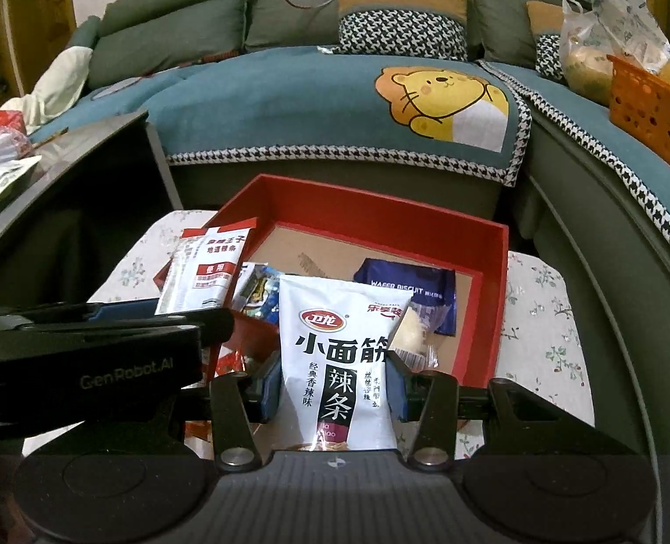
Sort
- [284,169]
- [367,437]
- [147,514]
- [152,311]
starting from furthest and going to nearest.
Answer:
[284,169]
[152,311]
[367,437]
[147,514]

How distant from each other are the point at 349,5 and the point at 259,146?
1.876ft

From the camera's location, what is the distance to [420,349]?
23.6 cm

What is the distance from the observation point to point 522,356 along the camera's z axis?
0.264 meters

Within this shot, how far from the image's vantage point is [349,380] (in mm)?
128

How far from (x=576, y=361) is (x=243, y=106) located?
23.93 inches

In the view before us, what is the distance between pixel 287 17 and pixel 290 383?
1.150 metres

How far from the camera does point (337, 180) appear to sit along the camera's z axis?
1.948ft

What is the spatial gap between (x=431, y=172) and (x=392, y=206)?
0.278 meters

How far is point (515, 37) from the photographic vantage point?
2.227ft

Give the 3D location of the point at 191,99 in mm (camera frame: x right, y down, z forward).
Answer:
(-271, -331, 520)

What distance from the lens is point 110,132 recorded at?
0.427m

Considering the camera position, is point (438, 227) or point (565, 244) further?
point (565, 244)

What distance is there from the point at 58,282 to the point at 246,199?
0.418 metres

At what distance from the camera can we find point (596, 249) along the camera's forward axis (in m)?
0.326

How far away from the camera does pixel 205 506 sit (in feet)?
0.130

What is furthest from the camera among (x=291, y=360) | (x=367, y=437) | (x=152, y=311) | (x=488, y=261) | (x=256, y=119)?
(x=256, y=119)

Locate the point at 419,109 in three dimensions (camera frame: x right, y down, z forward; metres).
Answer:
(0.136, -0.263, 0.473)

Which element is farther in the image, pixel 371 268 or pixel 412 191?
pixel 412 191

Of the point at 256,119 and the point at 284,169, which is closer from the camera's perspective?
the point at 256,119

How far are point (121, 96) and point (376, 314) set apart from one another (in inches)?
39.29

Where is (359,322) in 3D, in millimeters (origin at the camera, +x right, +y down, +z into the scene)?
(11, 22, 146)

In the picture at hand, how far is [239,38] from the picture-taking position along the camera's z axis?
95.3cm
